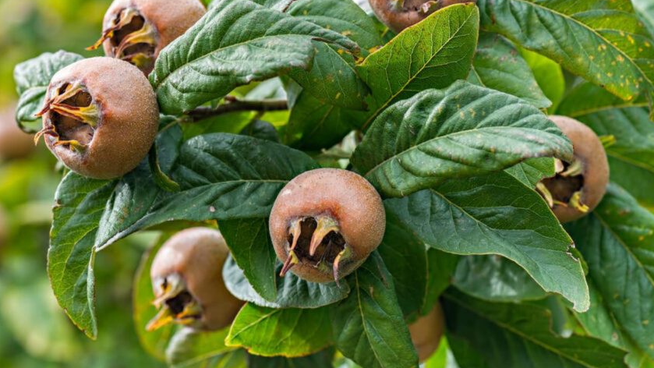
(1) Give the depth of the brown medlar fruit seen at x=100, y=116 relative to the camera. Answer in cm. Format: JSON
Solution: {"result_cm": 41.2}
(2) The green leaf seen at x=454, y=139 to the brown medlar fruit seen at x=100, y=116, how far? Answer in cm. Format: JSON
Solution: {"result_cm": 11.1}
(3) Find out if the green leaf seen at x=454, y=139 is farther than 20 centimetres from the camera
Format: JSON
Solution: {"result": true}
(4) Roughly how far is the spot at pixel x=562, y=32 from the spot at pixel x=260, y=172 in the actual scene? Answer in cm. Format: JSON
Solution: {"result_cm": 11.9}
